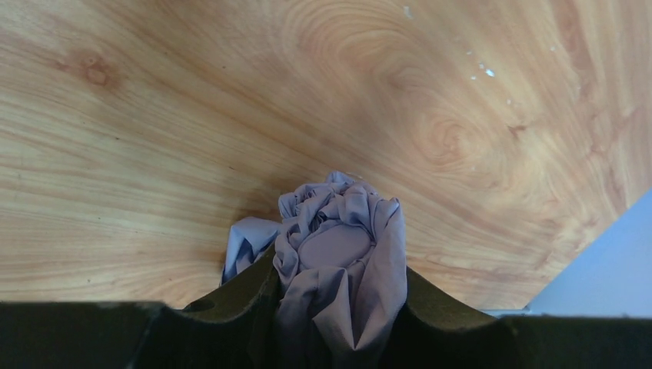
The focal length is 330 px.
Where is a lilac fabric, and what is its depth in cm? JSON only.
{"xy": [340, 240], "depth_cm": 10.3}
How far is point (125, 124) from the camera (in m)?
0.12
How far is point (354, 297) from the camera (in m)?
0.09
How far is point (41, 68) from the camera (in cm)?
9.9
